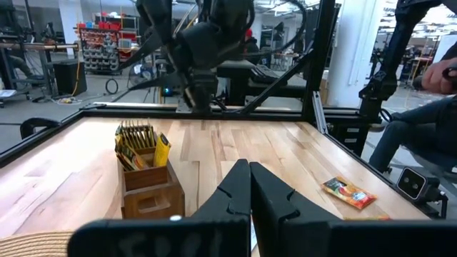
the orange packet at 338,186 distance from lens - 487 millimetres.
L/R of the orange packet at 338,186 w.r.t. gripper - Right.
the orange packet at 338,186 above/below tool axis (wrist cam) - Down by 223 millimetres.
